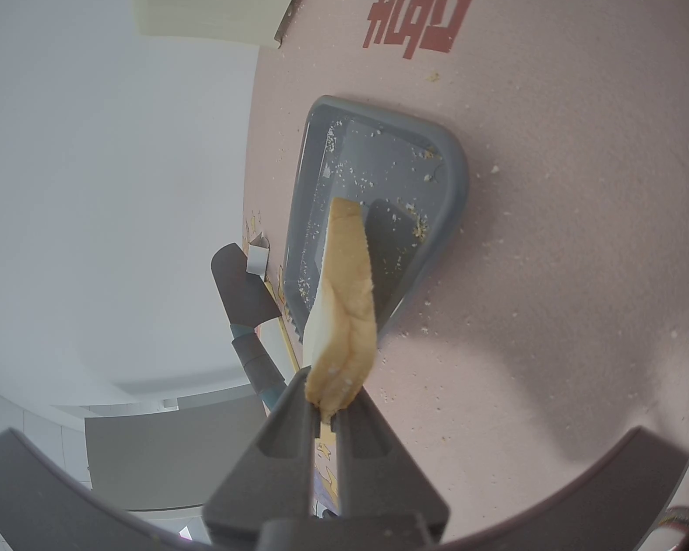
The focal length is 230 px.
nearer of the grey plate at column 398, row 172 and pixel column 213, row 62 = grey plate at column 398, row 172
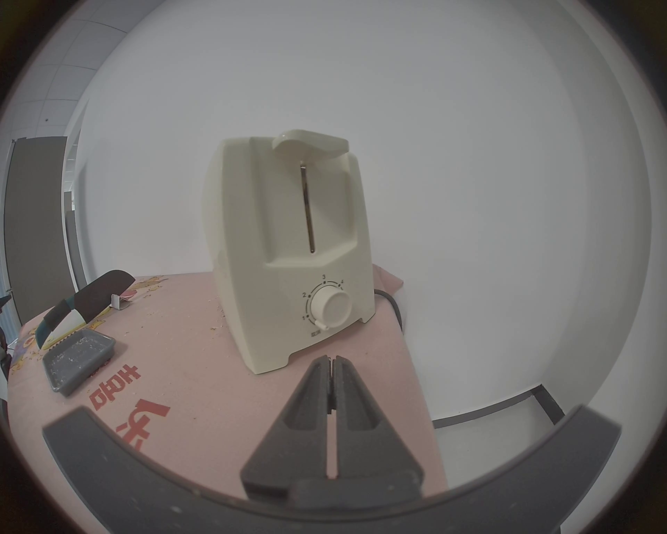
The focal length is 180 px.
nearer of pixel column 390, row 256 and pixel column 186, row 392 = pixel column 186, row 392
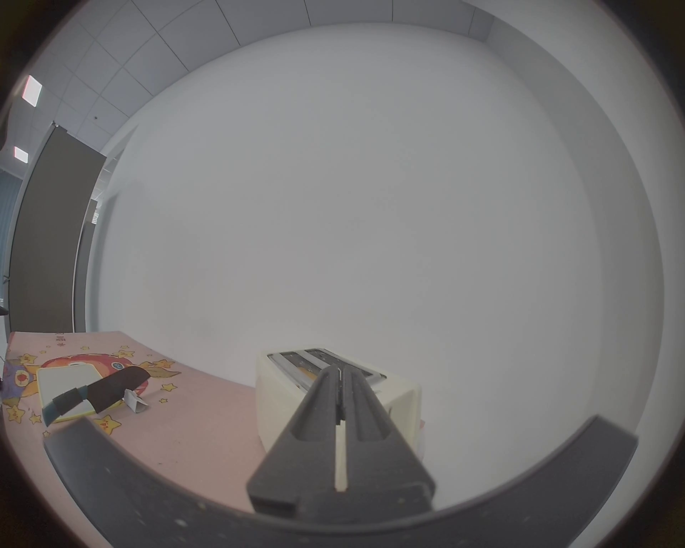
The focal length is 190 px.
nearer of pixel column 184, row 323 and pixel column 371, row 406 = pixel column 371, row 406
